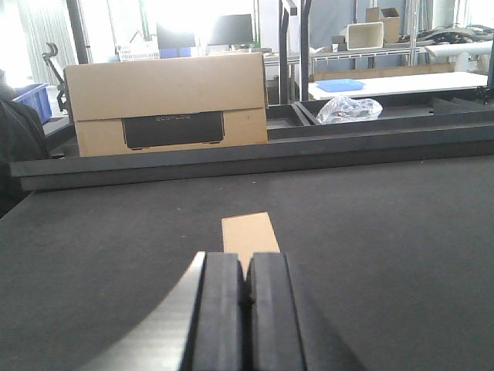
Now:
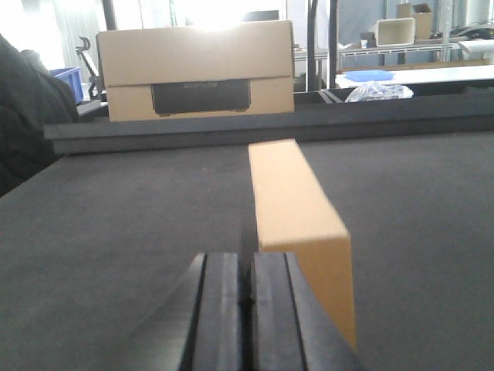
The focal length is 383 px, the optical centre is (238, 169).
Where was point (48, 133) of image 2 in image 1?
[15, 171]
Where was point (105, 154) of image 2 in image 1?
[76, 190]
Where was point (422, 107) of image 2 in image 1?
[391, 136]
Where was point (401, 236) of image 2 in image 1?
[374, 294]
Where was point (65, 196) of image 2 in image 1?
[34, 247]
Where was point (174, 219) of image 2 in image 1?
[149, 277]
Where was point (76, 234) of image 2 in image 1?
[47, 299]
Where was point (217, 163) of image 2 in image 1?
[192, 201]
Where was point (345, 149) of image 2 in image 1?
[318, 182]
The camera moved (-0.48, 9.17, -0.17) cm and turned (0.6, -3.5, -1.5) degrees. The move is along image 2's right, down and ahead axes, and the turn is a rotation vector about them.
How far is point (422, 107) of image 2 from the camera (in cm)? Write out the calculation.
Match in image 1: (391, 136)
Lens distortion: small
Corrected for the turn = (391, 136) rotated by (-0.6, 3.5, 1.5) degrees = (419, 144)
Parallax in y = 144 − 107 = 37 px
Pixels from centre = 144 − 169 = -25 px
Depth = (focal length × move down − pixels from centre × move ahead) / parallax = (383 × 9.17 − (-25) × (-0.17)) / 37 = (3512.11 − 4.25) / 37 = 3507.86 / 37 = 94.8 cm
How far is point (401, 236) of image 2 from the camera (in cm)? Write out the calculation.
Match in image 1: (374, 294)
Lens distortion: small
Corrected for the turn = (374, 294) rotated by (-0.6, 3.5, 1.5) degrees = (398, 305)
Parallax in y = 305 − 236 = 69 px
Pixels from centre = 305 − 169 = 136 px
Depth = (focal length × move down − pixels from centre × move ahead) / parallax = (383 × 9.17 − 136 × (-0.17)) / 69 = (3512.11 − (-23.12)) / 69 = 3535.23 / 69 = 51.2 cm
